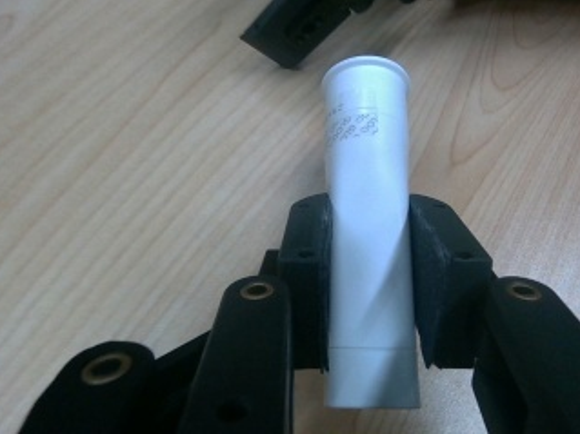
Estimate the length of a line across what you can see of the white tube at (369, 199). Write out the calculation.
Physical size ~ 9.2 cm
Opposite edges: (368, 57), (372, 405)
Size in the image = sqrt((372 - 368)**2 + (405 - 57)**2) = 348 px
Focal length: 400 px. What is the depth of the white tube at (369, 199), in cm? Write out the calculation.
Depth = focal length * physical size / size in the image = 400 * 9.2 / 348 = 10.6 cm
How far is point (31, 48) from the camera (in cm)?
18.2
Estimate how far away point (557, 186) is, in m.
0.144
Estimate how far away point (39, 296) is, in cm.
12.7
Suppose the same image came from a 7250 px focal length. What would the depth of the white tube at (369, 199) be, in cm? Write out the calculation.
Depth = focal length * physical size / size in the image = 7250 * 9.2 / 348 = 191.7 cm
